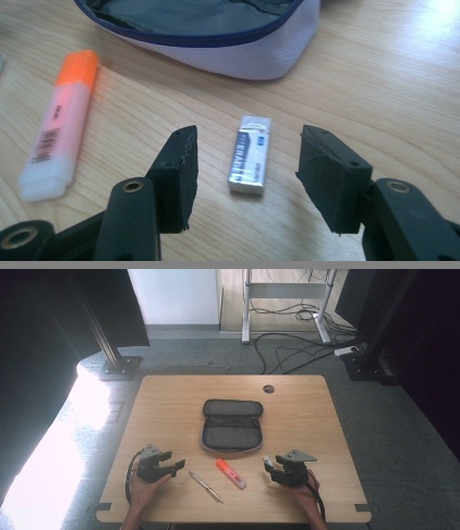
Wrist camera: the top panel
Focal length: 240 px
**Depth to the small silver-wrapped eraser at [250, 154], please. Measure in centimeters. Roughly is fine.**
I'd say 12 centimeters.

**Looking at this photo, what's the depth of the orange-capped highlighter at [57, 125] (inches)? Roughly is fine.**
That's 6 inches.

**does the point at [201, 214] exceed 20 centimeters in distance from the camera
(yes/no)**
No.

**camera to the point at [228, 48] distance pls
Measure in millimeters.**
I'd say 142 millimeters.

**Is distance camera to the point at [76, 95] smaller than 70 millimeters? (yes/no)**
No.

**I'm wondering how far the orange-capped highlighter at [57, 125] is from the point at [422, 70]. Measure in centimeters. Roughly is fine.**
The distance is about 24 centimeters.

